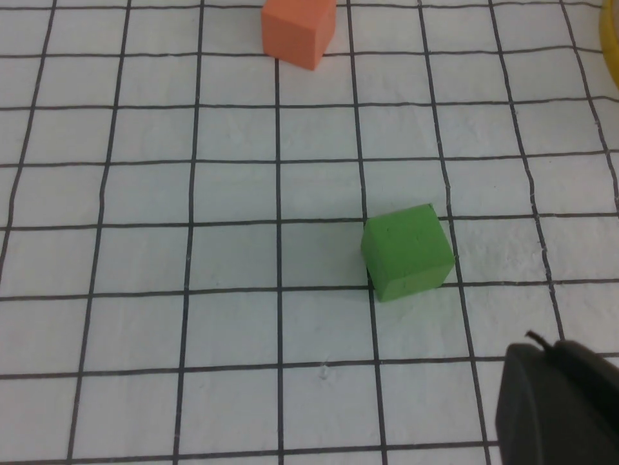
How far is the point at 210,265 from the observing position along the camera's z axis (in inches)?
12.40

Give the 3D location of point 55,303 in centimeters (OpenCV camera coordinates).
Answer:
(-13.1, 3.7, 30.3)

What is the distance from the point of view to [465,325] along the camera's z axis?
0.998 ft

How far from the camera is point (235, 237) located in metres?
0.323

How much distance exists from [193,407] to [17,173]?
17.0cm

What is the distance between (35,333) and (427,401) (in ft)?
0.654

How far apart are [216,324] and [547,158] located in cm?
21.9

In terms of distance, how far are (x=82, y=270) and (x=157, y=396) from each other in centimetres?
8.0

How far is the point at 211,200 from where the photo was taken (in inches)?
13.10

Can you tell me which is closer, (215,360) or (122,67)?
(215,360)

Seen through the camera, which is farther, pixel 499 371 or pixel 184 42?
pixel 184 42

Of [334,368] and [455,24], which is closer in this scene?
[334,368]

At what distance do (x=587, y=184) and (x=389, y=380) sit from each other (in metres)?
0.171

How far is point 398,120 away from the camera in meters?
0.362

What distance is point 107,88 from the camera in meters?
0.366

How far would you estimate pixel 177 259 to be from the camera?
0.316 m

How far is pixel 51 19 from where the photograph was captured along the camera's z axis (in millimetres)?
389

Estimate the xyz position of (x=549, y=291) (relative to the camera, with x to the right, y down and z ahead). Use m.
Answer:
(0.130, 0.032, 0.315)

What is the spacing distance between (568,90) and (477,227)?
4.87 inches

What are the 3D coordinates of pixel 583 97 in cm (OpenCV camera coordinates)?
(17.7, -8.7, 37.5)

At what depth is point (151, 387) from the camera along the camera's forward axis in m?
0.286
